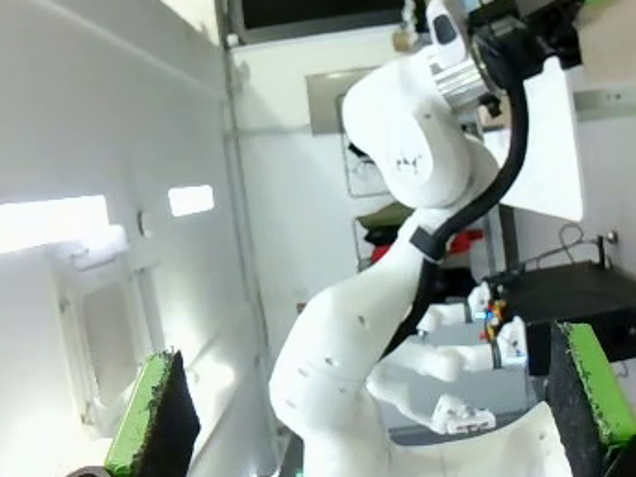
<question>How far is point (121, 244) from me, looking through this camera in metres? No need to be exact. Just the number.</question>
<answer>2.7</answer>
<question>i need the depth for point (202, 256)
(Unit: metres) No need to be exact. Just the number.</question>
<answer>3.6</answer>
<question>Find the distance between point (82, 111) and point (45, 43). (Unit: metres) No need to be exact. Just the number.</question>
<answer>0.3</answer>
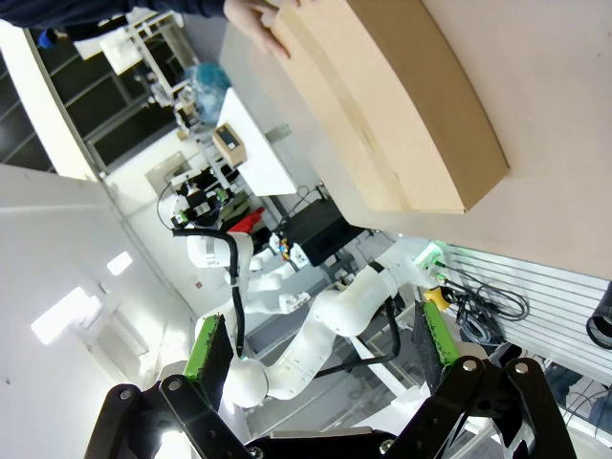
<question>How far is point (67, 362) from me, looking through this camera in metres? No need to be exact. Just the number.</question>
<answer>1.6</answer>
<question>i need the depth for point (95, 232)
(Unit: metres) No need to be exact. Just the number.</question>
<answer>2.9</answer>
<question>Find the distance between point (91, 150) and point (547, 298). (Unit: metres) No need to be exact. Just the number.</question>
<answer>4.3</answer>
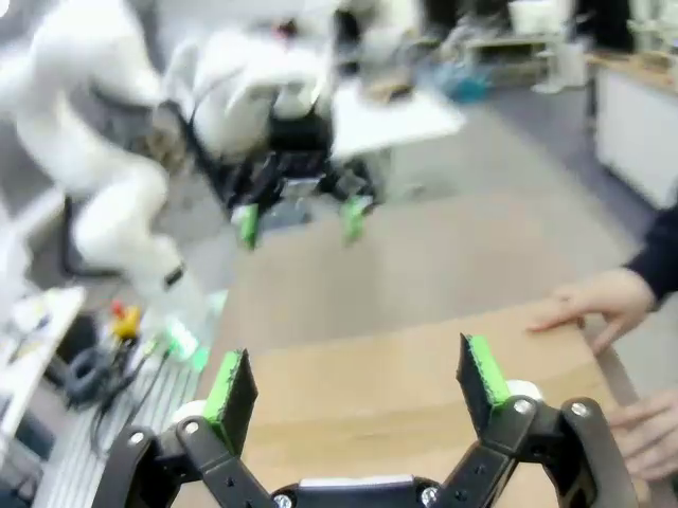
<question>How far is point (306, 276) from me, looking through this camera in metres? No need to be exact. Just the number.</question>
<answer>0.7</answer>
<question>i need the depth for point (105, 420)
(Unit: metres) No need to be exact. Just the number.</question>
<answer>0.6</answer>
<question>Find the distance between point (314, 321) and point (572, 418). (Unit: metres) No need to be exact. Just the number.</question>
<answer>0.5</answer>
